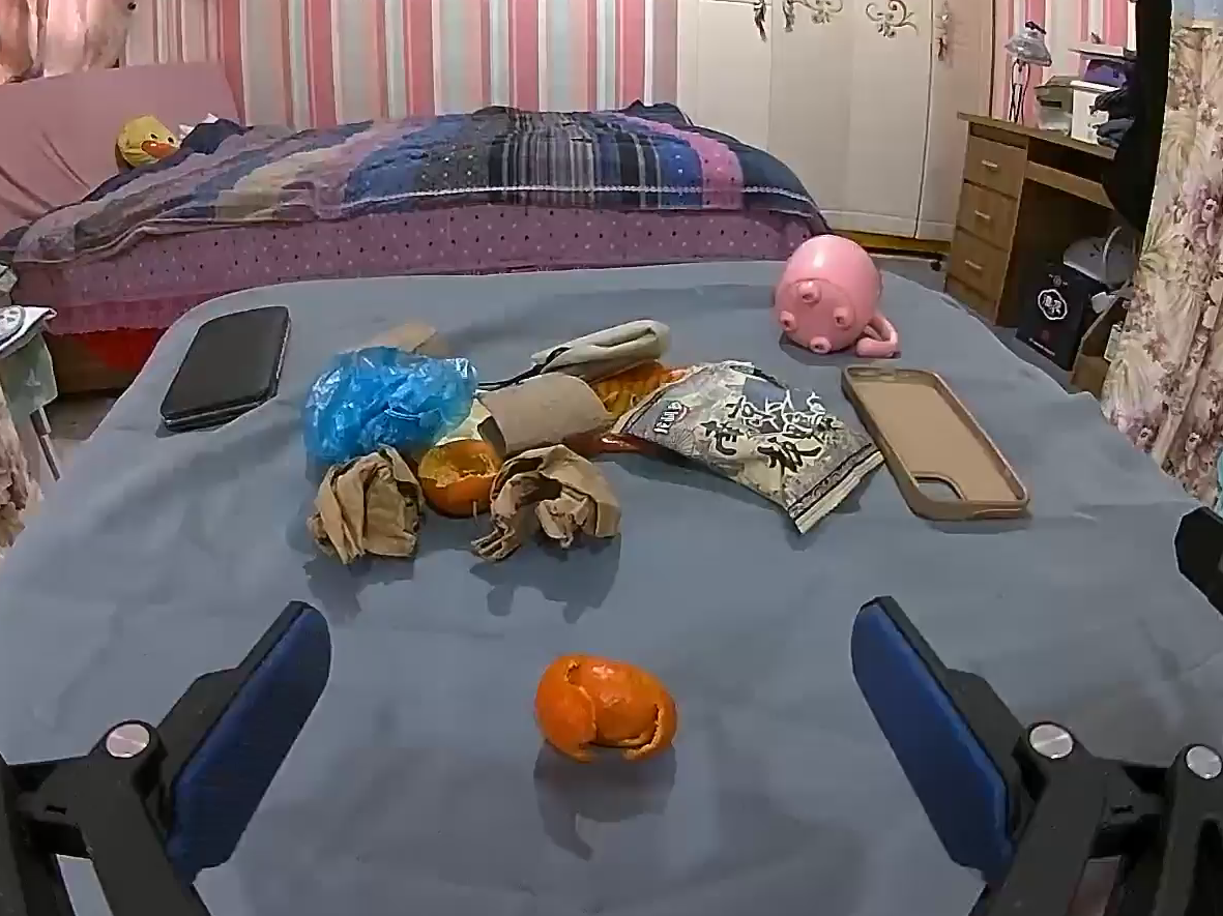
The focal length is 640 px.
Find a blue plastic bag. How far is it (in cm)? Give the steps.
Location: (380, 400)
Endpoints: (302, 416), (477, 386)
Size in the image = √((477 - 302)² + (416 - 386)²) = 178 px
Real size ≈ 8.4 cm
Distance from the camera = focal length × real size / size in the image = 640 × 8.4 / 178 = 30.2 cm
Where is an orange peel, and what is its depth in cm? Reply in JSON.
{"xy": [605, 706], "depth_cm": 16.7}
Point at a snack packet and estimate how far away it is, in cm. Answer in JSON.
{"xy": [747, 437], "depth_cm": 29.5}
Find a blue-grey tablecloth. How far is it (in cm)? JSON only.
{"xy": [484, 909], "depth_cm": 13.7}
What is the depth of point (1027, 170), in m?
1.668
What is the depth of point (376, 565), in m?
0.257
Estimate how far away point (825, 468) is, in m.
0.284
